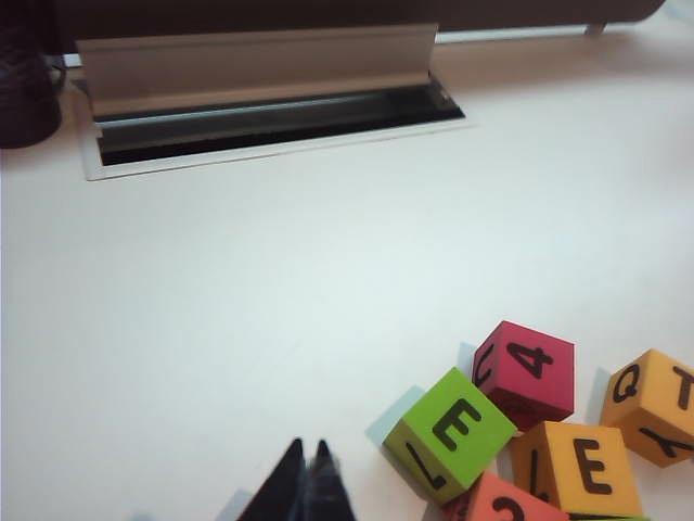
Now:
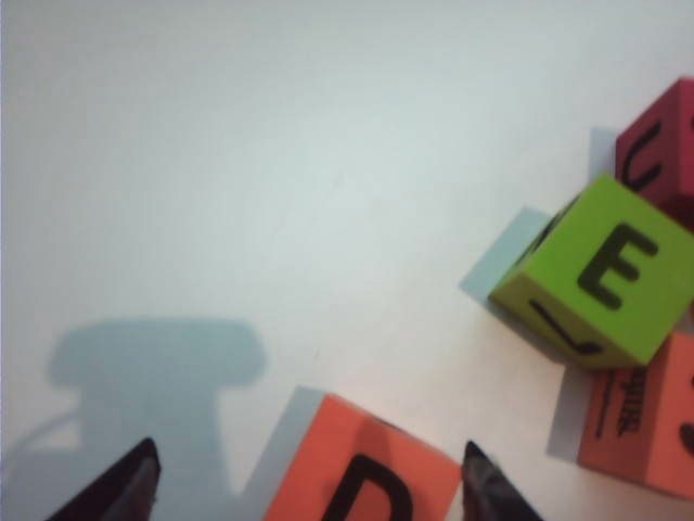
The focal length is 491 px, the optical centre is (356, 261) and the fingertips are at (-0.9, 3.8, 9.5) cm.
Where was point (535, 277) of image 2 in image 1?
[408, 423]
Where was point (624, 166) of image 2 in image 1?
[476, 369]
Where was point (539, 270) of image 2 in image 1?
[411, 419]
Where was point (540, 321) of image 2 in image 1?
[412, 461]
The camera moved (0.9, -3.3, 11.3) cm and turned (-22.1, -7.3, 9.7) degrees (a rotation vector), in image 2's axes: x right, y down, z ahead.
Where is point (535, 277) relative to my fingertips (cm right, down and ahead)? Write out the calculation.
Match in image 1: (408, 423)
Lens distortion: small
Corrected for the turn = (408, 423) rotated by (22.1, 7.3, -9.7) degrees = (479, 214)
Disparity in y = 214 − 277 = -63 px
Pixels from centre = 214 − 261 = -47 px
Depth = (focal length × move down − pixels from centre × move ahead) ÷ disparity = (491 × (-3.3) − (-47) × 11.3) ÷ (-63) = (-1620.3 − (-531.1)) ÷ (-63) = -1089.2 ÷ (-63) = 17.3 cm
Right of the camera = (x − centre x) × depth ÷ focal length = (535 − 356) × 17.3 ÷ 491 = 6.3 cm
Down from the camera = (y − centre y) × depth ÷ focal length = (277 − 261) × 17.3 ÷ 491 = 0.6 cm
From the fingertips = (right, down, depth) − fingertips = (6.3, 0.6, 17.3) − (-0.9, 3.8, 9.5) = (7.2, -3.2, 7.8) cm
Between the fingers? no
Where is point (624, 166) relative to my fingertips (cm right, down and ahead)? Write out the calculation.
Match in image 1: (476, 369)
Lens distortion: small
Corrected for the turn = (476, 369) rotated by (22.1, 7.3, -9.7) degrees = (546, 150)
Disparity in x = 546 − 624 = -78 px
Pixels from centre = 546 − 356 = 190 px
Depth = (focal length × move right − pixels from centre × move ahead) ÷ disparity = (491 × 0.9 − 190 × 11.3) ÷ (-78) = (441.9 − 2147) ÷ (-78) = -1705.1 ÷ (-78) = 21.9 cm
Right of the camera ≈ 11.8 cm
Down from the camera ≈ -4.2 cm
From the fingertips = (right, down, depth) − fingertips = (11.8, -4.2, 21.9) − (-0.9, 3.8, 9.5) = (12.7, -8.0, 12.4) cm
Between the fingers? no
